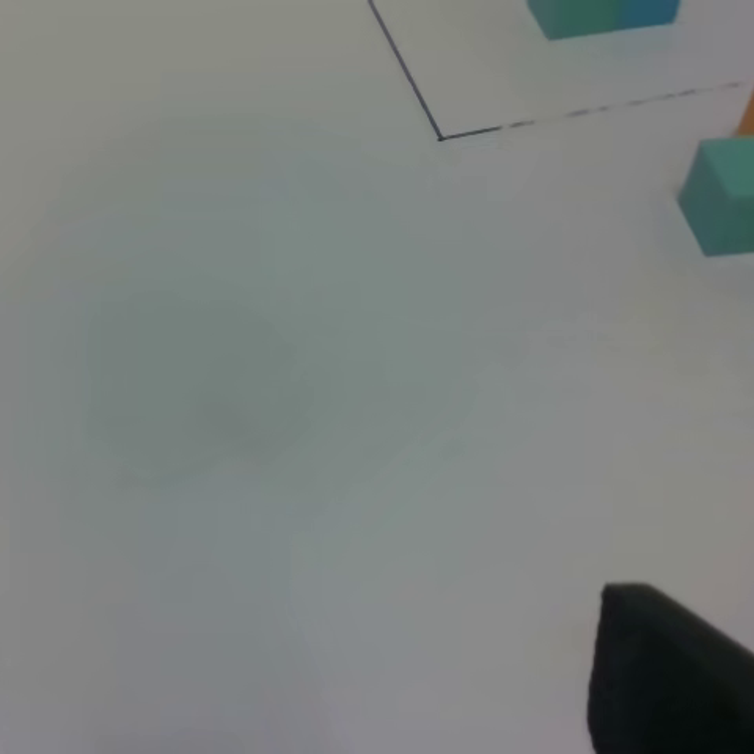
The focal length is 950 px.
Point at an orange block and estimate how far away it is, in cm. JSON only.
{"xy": [751, 126], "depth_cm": 51.2}
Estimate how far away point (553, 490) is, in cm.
40.7
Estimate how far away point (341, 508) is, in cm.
40.6
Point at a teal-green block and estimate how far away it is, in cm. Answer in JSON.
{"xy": [723, 192], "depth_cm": 47.3}
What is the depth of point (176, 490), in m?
0.415
